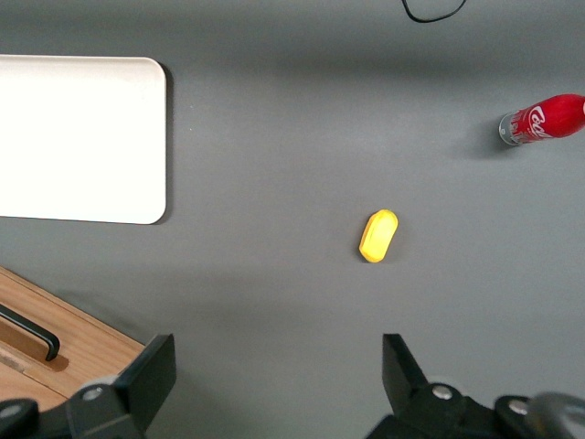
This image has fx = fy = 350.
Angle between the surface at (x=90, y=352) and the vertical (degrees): 14
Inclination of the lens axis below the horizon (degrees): 82
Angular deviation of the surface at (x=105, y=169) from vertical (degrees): 89
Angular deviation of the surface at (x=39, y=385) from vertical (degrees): 79
